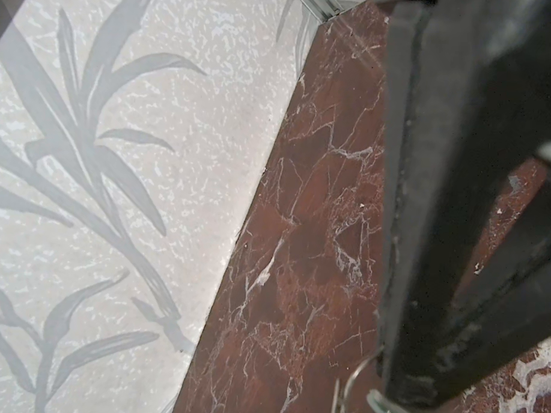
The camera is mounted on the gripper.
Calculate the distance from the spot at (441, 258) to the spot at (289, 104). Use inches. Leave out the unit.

25.3

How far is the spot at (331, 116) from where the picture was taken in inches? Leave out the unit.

22.7

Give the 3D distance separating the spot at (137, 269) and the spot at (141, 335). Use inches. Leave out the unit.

3.4

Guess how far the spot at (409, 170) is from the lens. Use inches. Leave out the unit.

2.8

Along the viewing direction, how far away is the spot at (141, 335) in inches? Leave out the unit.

23.2

